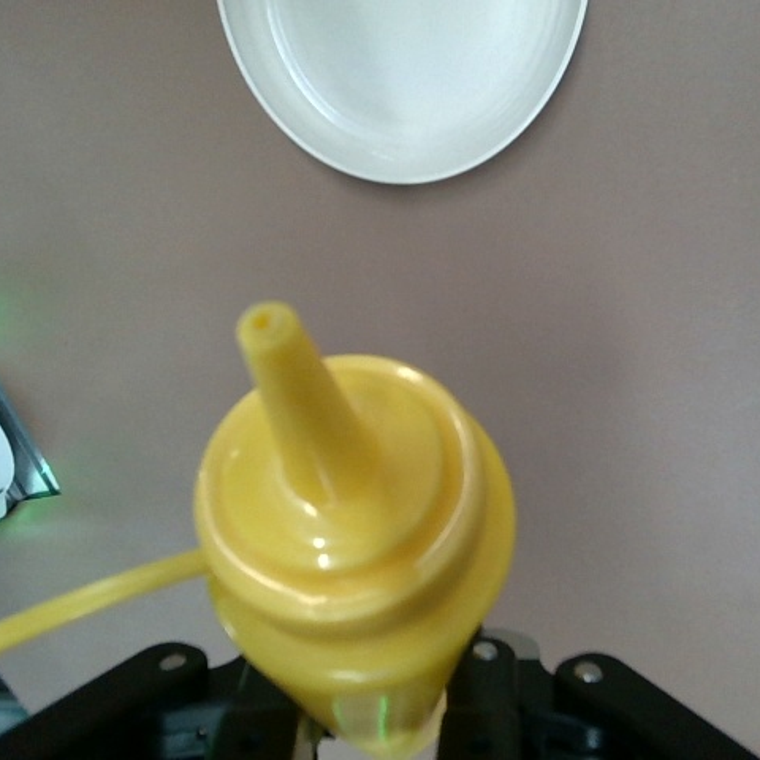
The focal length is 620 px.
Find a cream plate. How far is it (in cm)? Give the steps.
Location: (396, 91)
Edges: (254, 91), (551, 91)
Size in pixels = 551 - 254 = 297 px
True size: about 16.8 cm
Distance from the camera = focal length * true size / size in pixels = 620 * 16.8 / 297 = 35.1 cm
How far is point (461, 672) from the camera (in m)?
0.111
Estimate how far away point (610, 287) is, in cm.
36.6
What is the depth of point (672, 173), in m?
0.333
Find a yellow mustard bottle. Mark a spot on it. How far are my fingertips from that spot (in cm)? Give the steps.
Where the fingertips would meet: at (411, 605), depth: about 16.4 cm
Yellow mustard bottle: at (355, 510), depth: about 9.0 cm
Ahead = object depth - fingertip depth = 9.0 - 16.4 = -7.4 cm
Right of the fingertips: about -0.3 cm
Down from the fingertips: about -4.1 cm
Distance = sqrt(ahead^2 + right^2 + down^2) = sqrt((-7.4)^2 + (-0.3)^2 + (-4.1)^2) = 8.5 cm
